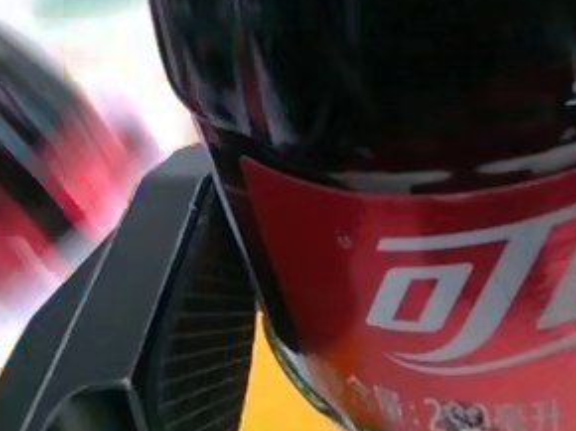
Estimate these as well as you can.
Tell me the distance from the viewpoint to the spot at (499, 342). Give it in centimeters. 6.1 cm
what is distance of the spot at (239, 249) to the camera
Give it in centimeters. 7.3 cm
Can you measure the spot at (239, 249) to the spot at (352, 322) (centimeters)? 1.5 cm
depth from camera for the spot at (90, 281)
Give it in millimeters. 68 mm
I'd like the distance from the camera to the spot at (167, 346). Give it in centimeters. 6.4 cm
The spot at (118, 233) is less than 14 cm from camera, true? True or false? true
